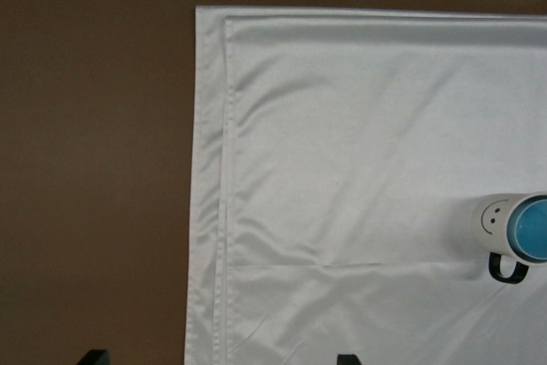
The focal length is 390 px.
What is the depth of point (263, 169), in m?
0.57
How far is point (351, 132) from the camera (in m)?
0.56
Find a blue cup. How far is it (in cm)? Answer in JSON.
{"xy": [536, 223], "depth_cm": 48.0}
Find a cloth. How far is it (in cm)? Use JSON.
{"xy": [355, 131], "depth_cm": 55.9}
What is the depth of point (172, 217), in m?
0.58
